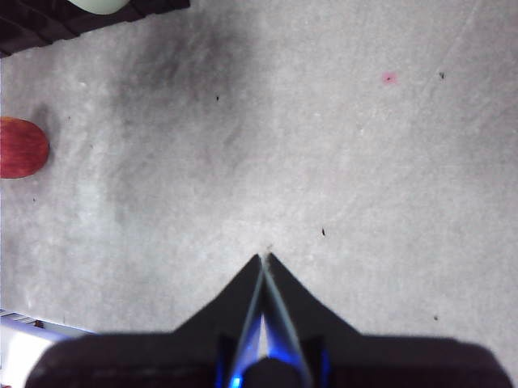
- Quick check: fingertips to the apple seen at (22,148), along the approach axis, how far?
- Estimated 29.9 centimeters.
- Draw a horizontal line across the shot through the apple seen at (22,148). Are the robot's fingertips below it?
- Yes.
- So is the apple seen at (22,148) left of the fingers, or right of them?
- Left, that's it.
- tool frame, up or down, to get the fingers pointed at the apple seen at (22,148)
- Shift down.
